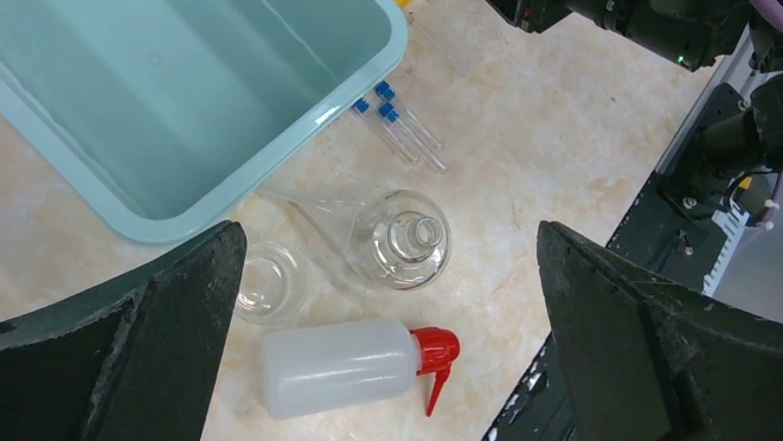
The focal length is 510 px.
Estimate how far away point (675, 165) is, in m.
0.565
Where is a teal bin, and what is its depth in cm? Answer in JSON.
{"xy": [159, 14], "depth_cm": 42.5}
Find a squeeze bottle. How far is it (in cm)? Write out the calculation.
Pixel: (344, 364)
Edge pixels: (360, 322), (361, 403)
Span in the image = √((361 - 360)² + (403 - 322)²) = 81 px
Actual span ≈ 5.5 cm
Depth = focal length × actual span / span in the image = 510 × 5.5 / 81 = 34.6 cm
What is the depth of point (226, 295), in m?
0.133
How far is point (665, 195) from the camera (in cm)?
55.3
